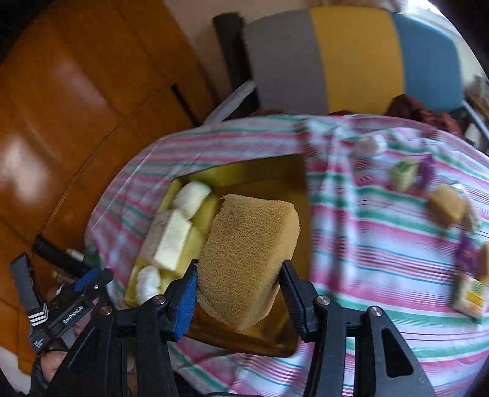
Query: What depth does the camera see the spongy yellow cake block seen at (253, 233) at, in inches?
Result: 4.5 inches.
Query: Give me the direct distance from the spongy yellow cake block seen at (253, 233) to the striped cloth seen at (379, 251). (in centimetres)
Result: 19.8 centimetres.
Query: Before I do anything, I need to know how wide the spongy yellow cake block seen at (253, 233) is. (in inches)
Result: 2.0 inches.
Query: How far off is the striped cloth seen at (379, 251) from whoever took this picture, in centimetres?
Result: 19.6 centimetres.
